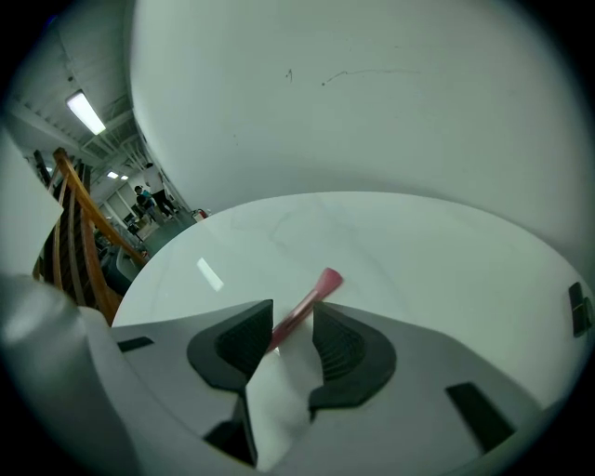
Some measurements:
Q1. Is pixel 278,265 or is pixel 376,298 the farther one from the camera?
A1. pixel 278,265

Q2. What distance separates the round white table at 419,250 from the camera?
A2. about 129 mm

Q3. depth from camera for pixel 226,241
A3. about 235 mm

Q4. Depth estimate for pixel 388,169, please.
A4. about 183 mm

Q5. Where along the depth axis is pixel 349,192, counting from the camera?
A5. about 243 mm

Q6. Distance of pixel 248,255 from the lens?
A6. about 197 mm

